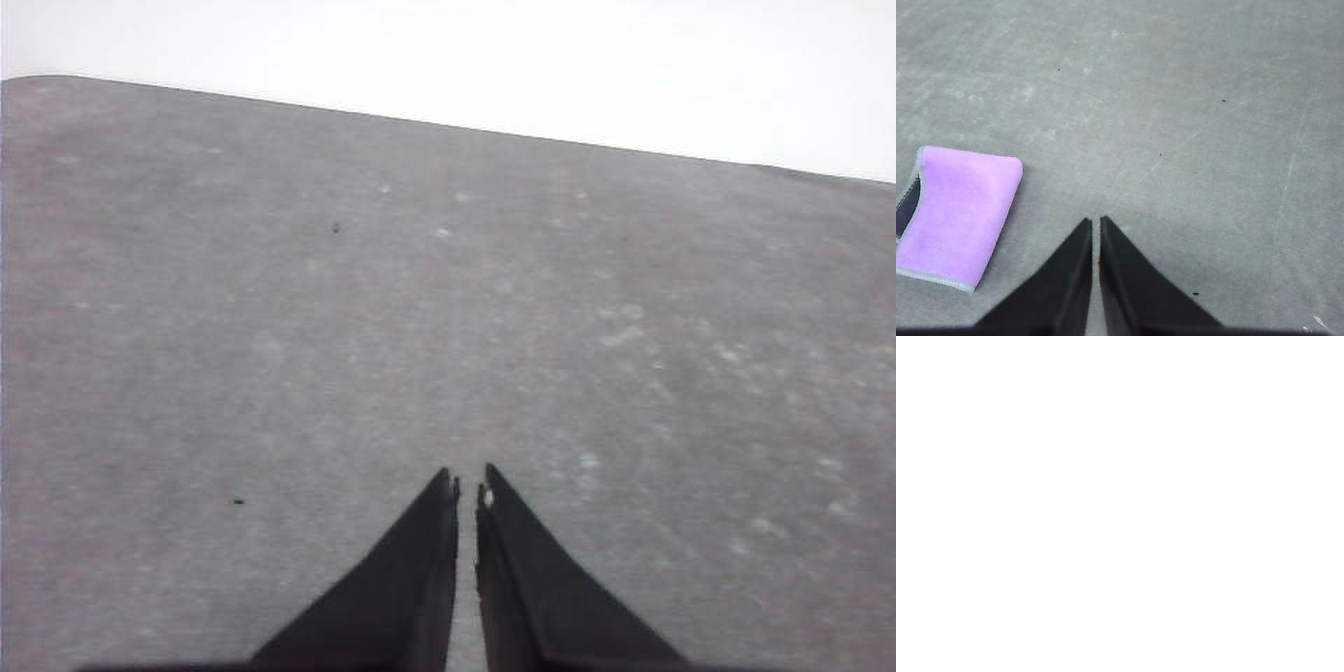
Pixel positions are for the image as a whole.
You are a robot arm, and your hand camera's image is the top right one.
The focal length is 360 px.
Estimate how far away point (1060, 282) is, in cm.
8.2
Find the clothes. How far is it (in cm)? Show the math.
Location: (956, 217)
Opposite edges: (913, 277), (963, 151)
Span in pixels = sqrt((963 - 913)^2 + (277 - 151)^2) = 136 px
Real span ≈ 12.4 cm
Distance from the camera = focal length * real span / span in pixels = 360 * 12.4 / 136 = 32.8 cm
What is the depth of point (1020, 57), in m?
0.522
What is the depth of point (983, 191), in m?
0.361
